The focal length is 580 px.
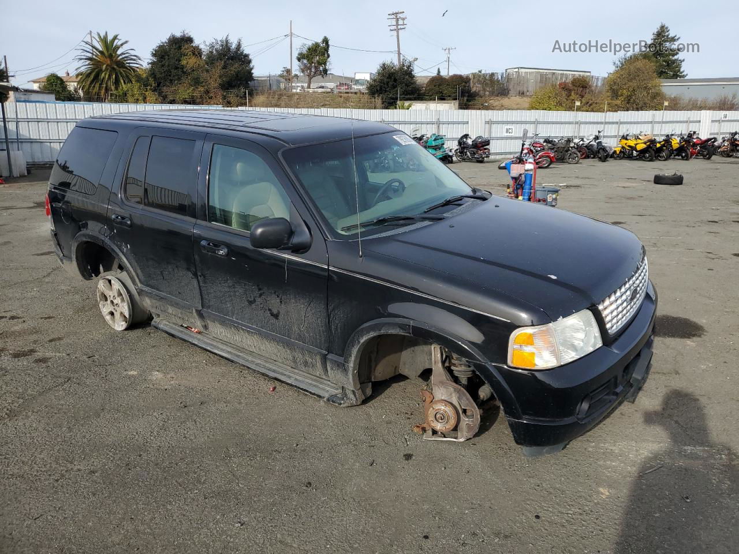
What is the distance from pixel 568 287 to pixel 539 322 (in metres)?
0.34

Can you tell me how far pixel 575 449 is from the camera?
11.2ft

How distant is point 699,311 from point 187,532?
497 centimetres

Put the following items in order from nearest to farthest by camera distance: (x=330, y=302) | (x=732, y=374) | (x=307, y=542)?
(x=307, y=542), (x=330, y=302), (x=732, y=374)

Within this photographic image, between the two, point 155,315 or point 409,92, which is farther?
point 409,92

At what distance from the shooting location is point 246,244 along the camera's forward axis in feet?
12.4

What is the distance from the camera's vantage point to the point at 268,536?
2775mm

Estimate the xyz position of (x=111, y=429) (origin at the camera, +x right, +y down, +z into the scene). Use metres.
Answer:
(-1.65, 0.98, 3.75)

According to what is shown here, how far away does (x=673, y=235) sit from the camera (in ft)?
29.9

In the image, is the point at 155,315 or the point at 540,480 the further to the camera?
the point at 155,315

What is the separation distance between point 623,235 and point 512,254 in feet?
3.77

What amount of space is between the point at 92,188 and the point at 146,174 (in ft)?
2.54

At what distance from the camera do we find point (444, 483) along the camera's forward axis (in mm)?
3135

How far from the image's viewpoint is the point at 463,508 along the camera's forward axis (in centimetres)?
294

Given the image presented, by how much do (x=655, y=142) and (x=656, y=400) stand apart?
23476mm

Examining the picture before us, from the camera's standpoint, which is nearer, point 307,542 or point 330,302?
point 307,542

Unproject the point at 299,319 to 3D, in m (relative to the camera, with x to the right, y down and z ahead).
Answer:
(-0.44, 0.27, 3.68)

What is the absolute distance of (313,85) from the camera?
7100 centimetres

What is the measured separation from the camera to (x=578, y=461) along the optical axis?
10.9ft

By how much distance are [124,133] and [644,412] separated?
4.38m

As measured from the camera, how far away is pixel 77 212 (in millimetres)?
5109

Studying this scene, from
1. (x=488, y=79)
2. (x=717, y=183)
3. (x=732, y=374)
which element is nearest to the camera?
(x=732, y=374)

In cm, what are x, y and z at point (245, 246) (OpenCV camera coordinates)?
(-81, -20, 379)
